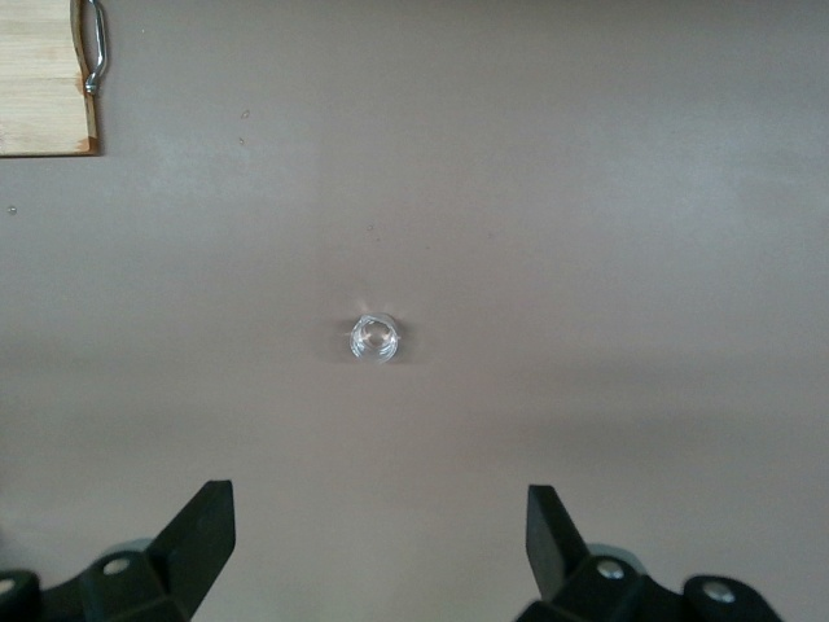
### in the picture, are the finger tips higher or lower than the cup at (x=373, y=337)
lower

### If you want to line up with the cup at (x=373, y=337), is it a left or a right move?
left

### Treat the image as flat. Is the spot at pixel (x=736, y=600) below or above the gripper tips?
below

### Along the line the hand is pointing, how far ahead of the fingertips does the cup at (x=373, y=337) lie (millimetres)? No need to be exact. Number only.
408

